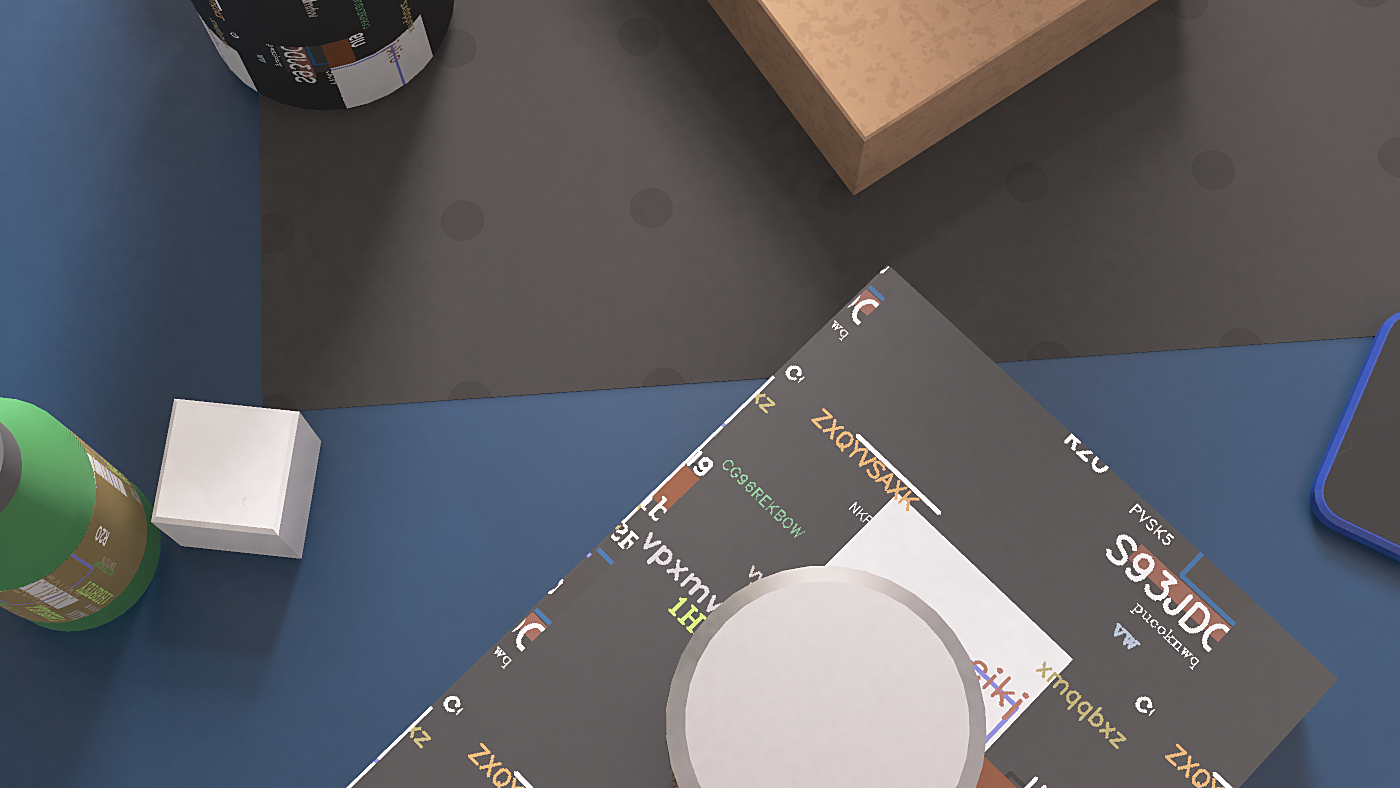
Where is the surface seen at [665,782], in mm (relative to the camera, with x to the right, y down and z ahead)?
(-9, 102, 517)

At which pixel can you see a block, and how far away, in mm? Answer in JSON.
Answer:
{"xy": [237, 478], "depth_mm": 532}

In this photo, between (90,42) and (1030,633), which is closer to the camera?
(1030,633)

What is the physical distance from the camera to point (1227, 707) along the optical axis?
52.2cm

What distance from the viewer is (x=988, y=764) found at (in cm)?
51.8

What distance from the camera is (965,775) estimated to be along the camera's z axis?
39.8 cm

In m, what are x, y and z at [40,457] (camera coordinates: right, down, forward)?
(-0.162, 0.016, 0.481)

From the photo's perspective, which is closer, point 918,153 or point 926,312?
point 926,312

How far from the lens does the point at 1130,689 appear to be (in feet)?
1.719

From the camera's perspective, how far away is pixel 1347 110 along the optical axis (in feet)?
1.965

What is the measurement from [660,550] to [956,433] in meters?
0.088

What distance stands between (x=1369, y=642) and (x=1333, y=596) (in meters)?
0.016

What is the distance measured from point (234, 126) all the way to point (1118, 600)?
0.974 ft

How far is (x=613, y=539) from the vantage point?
1.756 ft

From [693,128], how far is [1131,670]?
20.7 cm

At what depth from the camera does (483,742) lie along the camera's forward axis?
520 mm

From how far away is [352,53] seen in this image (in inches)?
22.11
